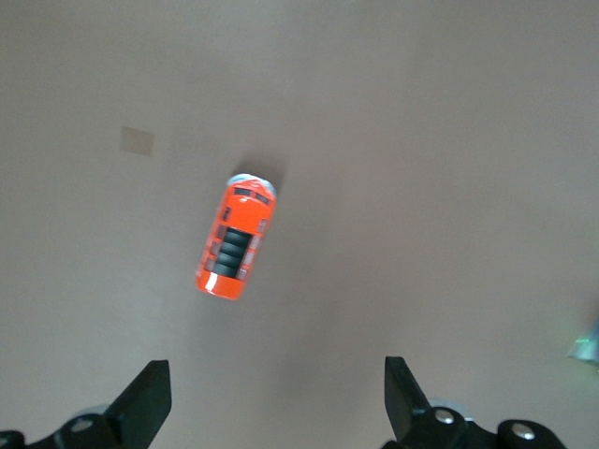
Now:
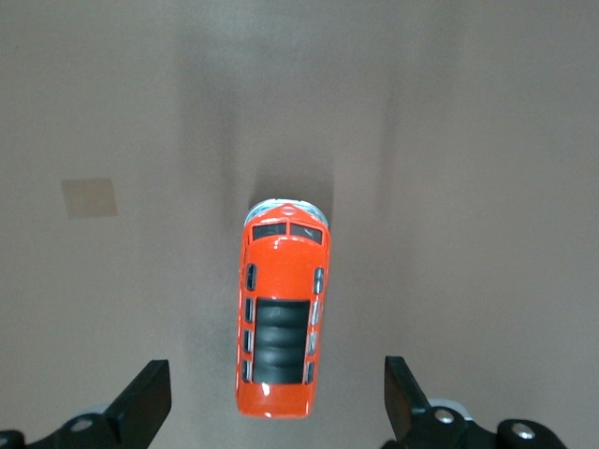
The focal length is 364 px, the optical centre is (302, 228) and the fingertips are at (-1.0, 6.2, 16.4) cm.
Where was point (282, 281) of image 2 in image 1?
[242, 220]
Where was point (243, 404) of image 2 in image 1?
[200, 283]
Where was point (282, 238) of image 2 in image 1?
[247, 198]
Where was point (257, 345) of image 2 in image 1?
[219, 251]
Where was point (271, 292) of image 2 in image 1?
[235, 225]
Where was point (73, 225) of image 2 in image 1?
[120, 155]
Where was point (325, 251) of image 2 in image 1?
[270, 210]
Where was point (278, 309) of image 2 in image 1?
[236, 235]
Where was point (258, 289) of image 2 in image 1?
[228, 221]
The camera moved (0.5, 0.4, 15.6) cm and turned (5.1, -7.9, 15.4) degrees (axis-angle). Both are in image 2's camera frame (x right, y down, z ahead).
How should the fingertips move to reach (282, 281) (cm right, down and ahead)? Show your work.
In image 1: (242, 220)
Lens distortion: small
Without the rotation = (242, 220) rotated by (-5.1, 7.9, -15.4) degrees = (296, 261)
Parallax in y = 261 - 281 = -20 px
Pixels from centre = 261 - 228 = 33 px
Depth = (focal length * move down - pixels from centre * move ahead) / parallax = (364 * 0.4 - 33 * 15.6) / (-20) = (145.6 - 514.8) / (-20) = -369.2 / (-20) = 18.5 cm
Right of the camera = (x - centre x) * depth / focal length = (282 - 302) * 18.5 / 364 = -1.0 cm
Down from the camera = (y - centre y) * depth / focal length = (281 - 228) * 18.5 / 364 = 2.7 cm
Offset = (right, down, depth) - fingertips = (-1.0, 2.7, 18.5) - (-1.0, 6.2, 16.4) = (0.0, -3.5, 2.1) cm
Between the fingers? no
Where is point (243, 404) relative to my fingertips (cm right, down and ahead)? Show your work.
In image 1: (200, 283)
Lens distortion: small
Without the rotation = (200, 283) rotated by (-5.1, 7.9, -15.4) degrees = (273, 333)
Parallax in y = 333 - 404 = -71 px
Pixels from centre = 333 - 228 = 105 px
Depth = (focal length * move down - pixels from centre * move ahead) / parallax = (364 * 0.4 - 105 * 15.6) / (-71) = (145.6 - 1638) / (-71) = -1492.4 / (-71) = 21.0 cm
Right of the camera = (x - centre x) * depth / focal length = (243 - 302) * 21.0 / 364 = -3.4 cm
Down from the camera = (y - centre y) * depth / focal length = (404 - 228) * 21.0 / 364 = 10.2 cm
Offset = (right, down, depth) - fingertips = (-3.4, 10.2, 21.0) - (-1.0, 6.2, 16.4) = (-2.4, 4.0, 4.6) cm
Between the fingers? no
